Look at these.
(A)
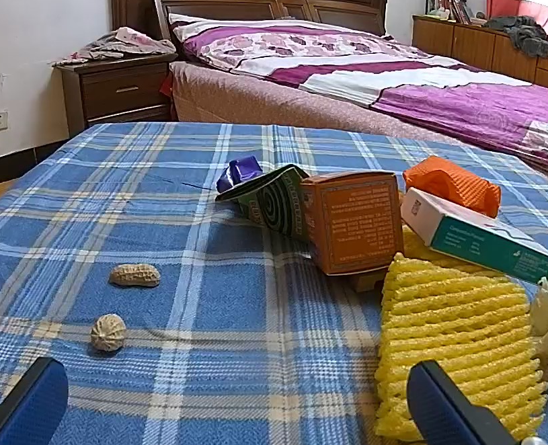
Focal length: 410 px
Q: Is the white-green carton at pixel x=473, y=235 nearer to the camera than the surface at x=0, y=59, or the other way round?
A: the white-green carton at pixel x=473, y=235
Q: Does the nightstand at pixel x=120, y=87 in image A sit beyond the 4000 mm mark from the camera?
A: nope
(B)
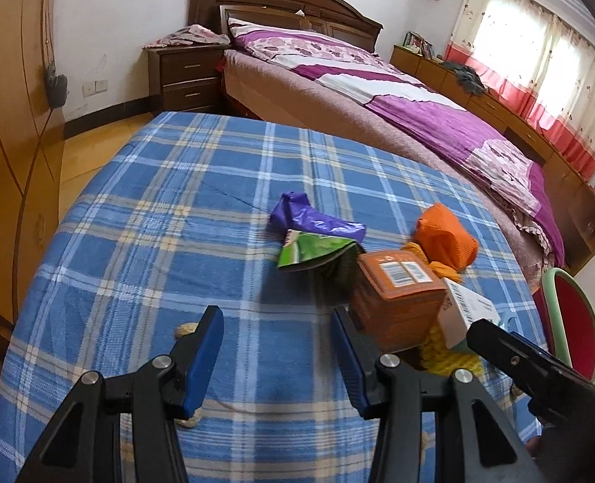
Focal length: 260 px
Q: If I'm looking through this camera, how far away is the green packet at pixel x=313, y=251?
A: about 156 mm
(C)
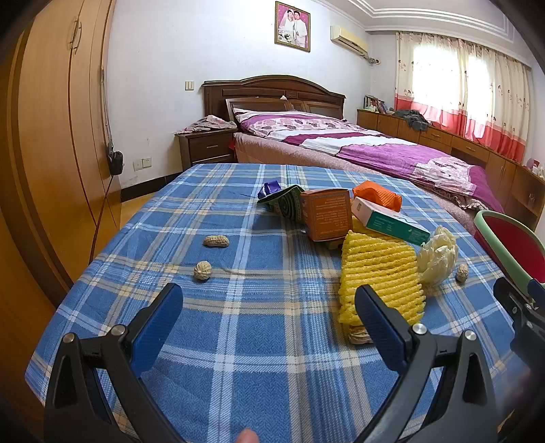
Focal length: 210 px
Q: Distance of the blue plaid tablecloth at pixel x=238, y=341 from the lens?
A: about 130 mm
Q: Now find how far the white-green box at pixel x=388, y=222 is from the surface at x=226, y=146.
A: about 1704 mm
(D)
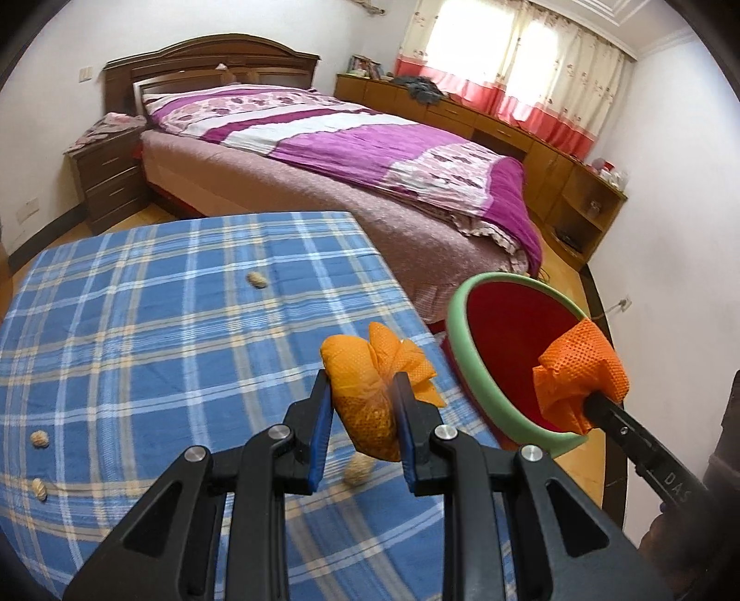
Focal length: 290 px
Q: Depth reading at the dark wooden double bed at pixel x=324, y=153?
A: about 808 mm
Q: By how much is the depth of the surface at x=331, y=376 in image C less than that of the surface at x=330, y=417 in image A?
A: 43 mm
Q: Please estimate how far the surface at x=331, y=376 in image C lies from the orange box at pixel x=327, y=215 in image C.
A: about 144 mm
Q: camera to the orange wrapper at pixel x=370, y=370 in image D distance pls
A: about 110 mm
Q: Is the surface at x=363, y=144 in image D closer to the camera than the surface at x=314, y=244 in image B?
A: nope
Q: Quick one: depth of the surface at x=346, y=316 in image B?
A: about 109 mm
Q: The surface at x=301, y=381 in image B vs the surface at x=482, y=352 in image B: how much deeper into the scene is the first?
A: about 34 mm
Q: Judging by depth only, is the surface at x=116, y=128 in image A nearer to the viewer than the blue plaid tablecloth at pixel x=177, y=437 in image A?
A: nope
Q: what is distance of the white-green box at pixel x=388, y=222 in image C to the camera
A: about 181 mm
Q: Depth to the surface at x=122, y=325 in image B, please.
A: about 132 mm
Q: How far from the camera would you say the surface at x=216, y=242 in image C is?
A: about 220 mm
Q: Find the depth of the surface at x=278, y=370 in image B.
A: about 143 mm
